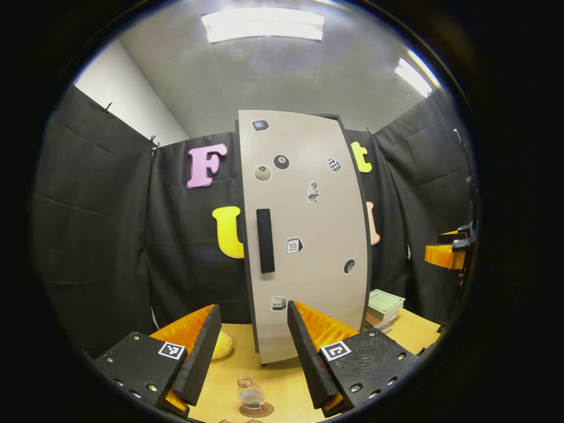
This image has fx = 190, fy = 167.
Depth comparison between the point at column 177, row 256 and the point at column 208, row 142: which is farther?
The point at column 208, row 142.
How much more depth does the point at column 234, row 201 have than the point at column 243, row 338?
319 millimetres.
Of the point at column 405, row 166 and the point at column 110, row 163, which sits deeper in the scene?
The point at column 405, row 166.
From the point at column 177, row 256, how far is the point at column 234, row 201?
517 millimetres.
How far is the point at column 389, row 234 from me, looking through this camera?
1143 millimetres.
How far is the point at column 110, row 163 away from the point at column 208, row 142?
675 millimetres.
